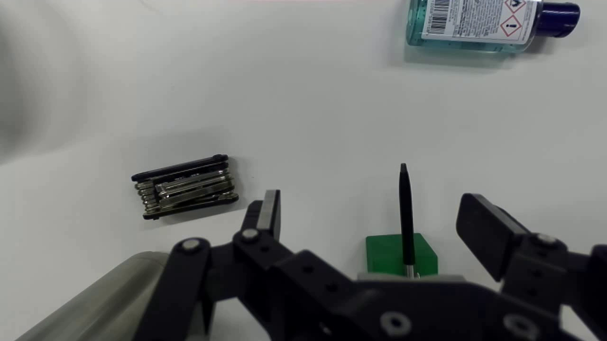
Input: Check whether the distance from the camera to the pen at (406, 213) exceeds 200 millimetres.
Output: Yes.
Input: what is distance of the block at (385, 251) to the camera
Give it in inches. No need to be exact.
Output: 11
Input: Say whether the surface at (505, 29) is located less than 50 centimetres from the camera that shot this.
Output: Yes.
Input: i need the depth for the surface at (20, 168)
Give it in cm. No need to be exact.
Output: 32
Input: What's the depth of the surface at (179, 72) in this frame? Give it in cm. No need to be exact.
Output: 29
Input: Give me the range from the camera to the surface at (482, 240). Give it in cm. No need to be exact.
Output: 14
